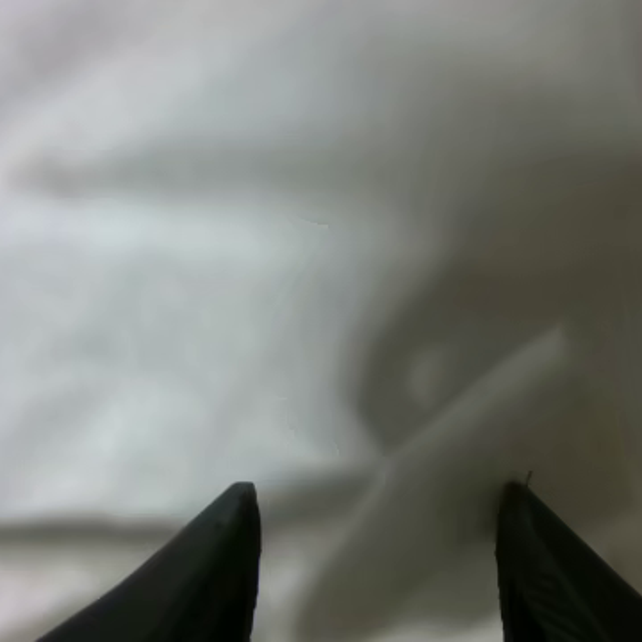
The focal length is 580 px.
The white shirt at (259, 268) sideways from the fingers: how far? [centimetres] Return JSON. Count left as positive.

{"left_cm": 2.8}

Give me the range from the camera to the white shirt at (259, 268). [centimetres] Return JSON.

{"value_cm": 13.5}

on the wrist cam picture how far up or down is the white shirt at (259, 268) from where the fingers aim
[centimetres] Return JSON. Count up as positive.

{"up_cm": 2.6}

